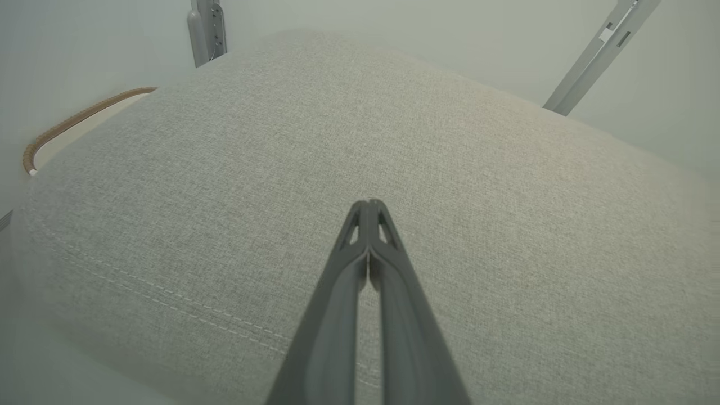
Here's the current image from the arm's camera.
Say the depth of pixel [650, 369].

18 cm

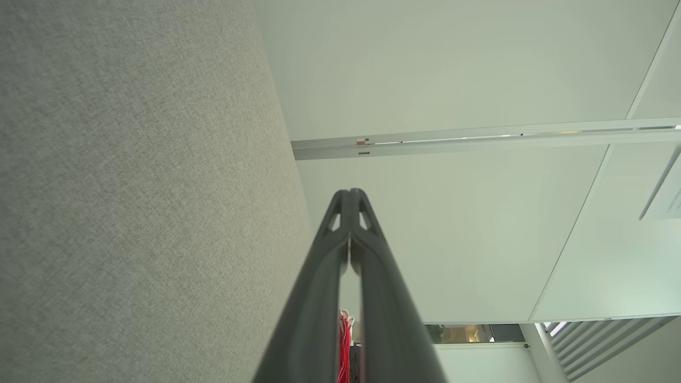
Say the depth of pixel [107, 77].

14 cm

